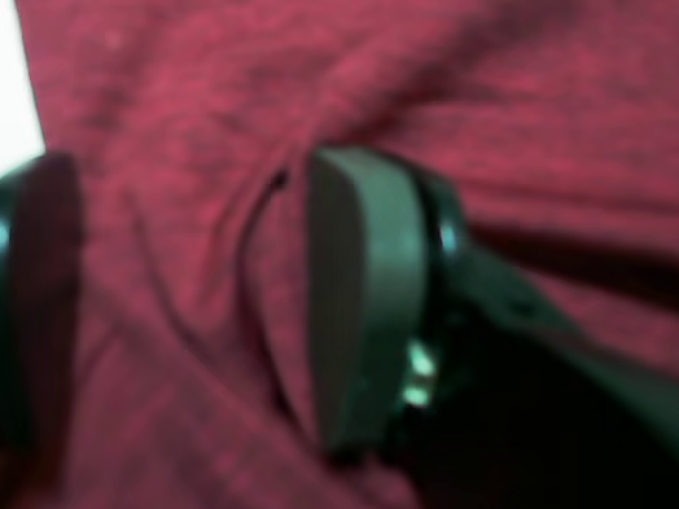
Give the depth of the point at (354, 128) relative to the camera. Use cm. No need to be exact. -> It's about 12 cm away.
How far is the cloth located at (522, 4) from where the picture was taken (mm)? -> It's about 128 mm away.
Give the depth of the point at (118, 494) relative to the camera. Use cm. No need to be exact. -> Looks like 11 cm.
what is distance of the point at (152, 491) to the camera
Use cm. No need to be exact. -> It's about 11 cm away.
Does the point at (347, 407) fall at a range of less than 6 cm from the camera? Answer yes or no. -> No.
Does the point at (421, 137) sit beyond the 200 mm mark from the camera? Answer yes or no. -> No.
